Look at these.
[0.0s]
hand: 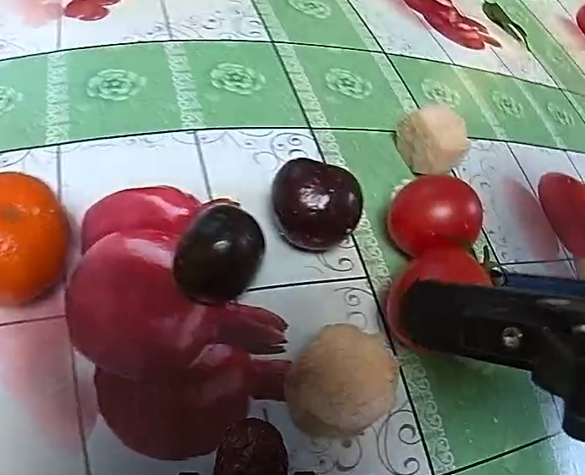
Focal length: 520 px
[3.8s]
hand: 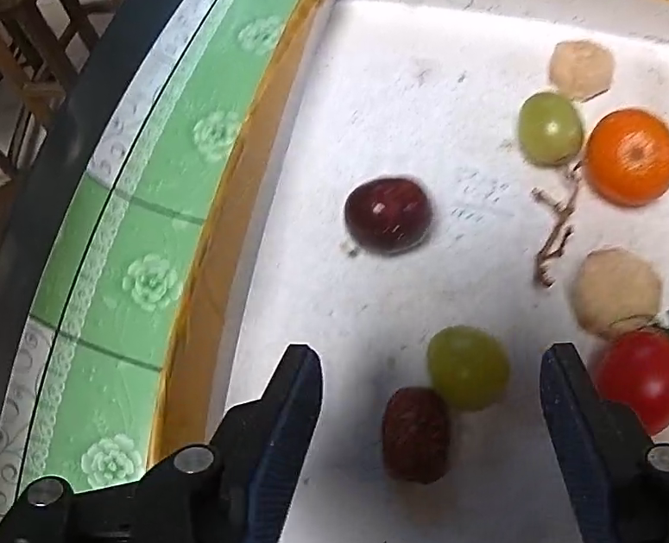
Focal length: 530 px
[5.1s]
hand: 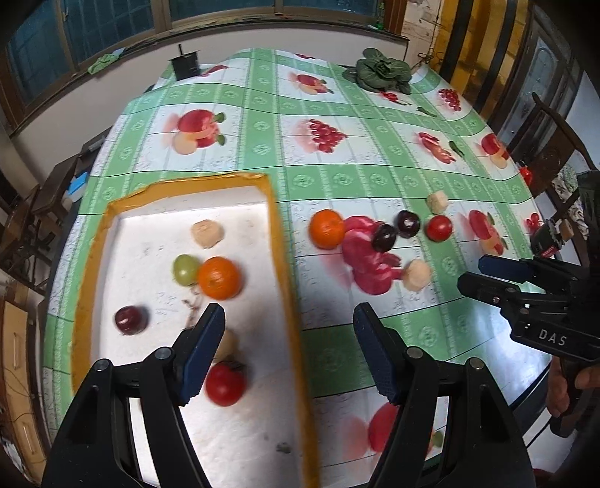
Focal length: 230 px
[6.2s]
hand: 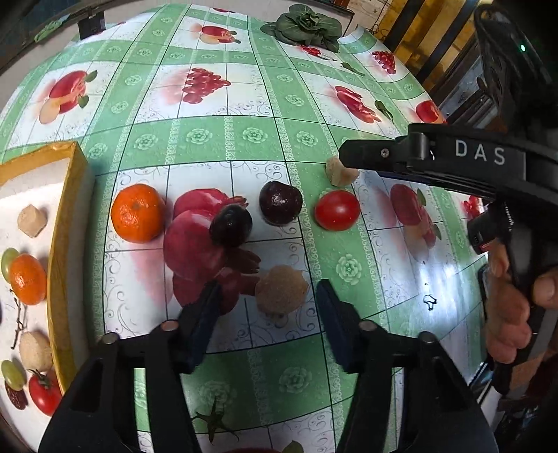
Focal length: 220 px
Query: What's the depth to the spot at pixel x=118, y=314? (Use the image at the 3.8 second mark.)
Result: Approx. 7.2 inches.
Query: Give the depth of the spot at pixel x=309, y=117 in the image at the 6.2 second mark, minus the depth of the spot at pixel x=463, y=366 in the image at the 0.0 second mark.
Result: 1.9 inches.
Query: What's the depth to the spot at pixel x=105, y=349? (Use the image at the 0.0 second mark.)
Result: Approx. 5.2 inches.
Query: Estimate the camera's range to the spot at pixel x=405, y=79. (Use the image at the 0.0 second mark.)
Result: Approx. 9.8 inches.
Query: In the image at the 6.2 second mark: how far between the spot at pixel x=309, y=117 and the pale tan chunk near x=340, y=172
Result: Approx. 3.6 inches.
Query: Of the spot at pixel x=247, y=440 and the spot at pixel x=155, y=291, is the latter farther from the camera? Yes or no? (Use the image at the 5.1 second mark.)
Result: Yes.
